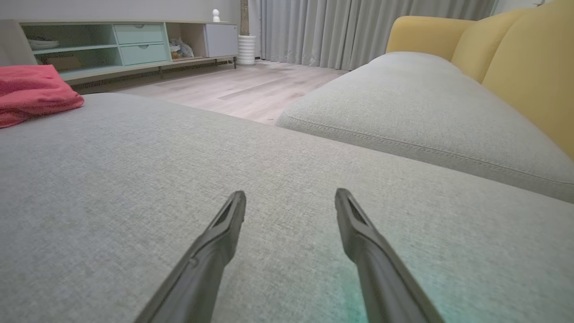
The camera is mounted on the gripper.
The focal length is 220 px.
Query: Between the low cabinet at <135, 45> and the surface at <259, 15>, which is at greater depth? Reply in plain English.
Result: The surface at <259, 15> is further away.
Query: Between the surface at <497, 172> and the surface at <163, 167>, which is at greater depth? Reply in plain English.
Result: The surface at <497, 172> is further away.
Query: Between the surface at <273, 81> and the surface at <426, 149>, which is at greater depth? Reply in plain English.
Result: The surface at <273, 81> is further away.
Query: Between the surface at <457, 284> and the surface at <271, 46>, which is at greater depth? Reply in plain English.
Result: The surface at <271, 46> is further away.
Query: What is the direct line distance between the low cabinet at <135, 45> and the surface at <163, 167>? Reply in plain English.
Result: 2237 mm
Query: Tell me the distance between the surface at <259, 15> and the surface at <426, 149>. Reply in plain English.
Result: Around 3985 mm.
